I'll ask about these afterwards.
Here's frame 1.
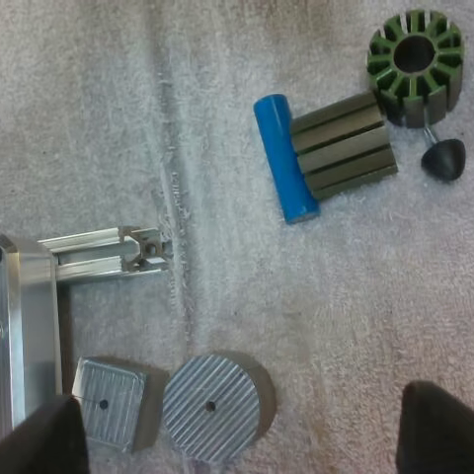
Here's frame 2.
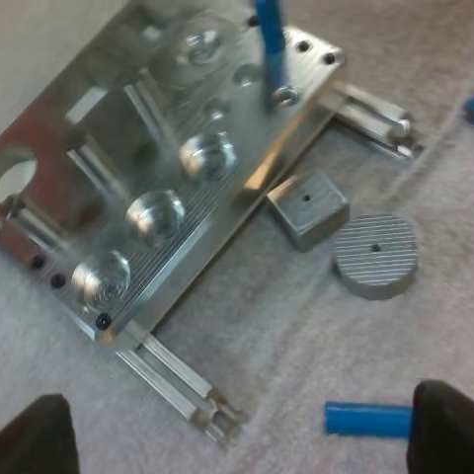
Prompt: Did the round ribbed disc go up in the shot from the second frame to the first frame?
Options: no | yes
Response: no

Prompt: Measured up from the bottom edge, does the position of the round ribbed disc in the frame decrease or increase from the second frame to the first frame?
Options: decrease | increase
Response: decrease

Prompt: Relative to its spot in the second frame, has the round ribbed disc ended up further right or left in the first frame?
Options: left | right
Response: left

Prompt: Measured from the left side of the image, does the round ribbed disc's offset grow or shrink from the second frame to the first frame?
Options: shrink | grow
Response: shrink

